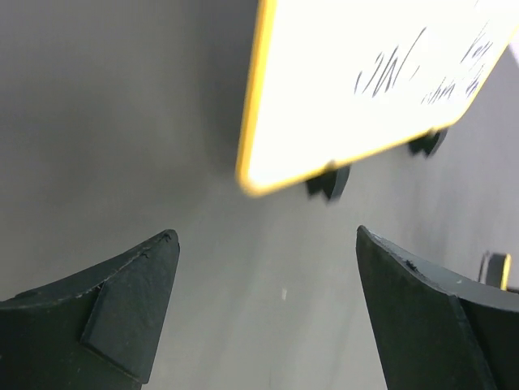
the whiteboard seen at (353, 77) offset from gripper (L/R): 50 mm right
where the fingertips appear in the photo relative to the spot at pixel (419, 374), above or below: above
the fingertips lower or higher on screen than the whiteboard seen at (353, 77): lower
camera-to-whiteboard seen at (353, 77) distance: 181 mm
